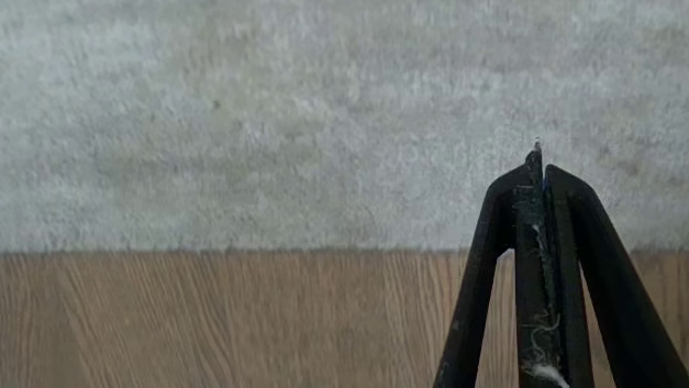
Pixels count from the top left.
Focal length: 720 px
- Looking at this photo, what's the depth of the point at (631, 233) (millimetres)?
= 477
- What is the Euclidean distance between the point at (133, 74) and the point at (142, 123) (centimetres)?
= 3.4
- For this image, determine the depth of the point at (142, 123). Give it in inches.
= 20.9
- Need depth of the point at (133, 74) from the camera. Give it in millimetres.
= 518
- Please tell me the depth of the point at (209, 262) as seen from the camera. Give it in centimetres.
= 56.7
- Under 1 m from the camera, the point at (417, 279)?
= Yes.
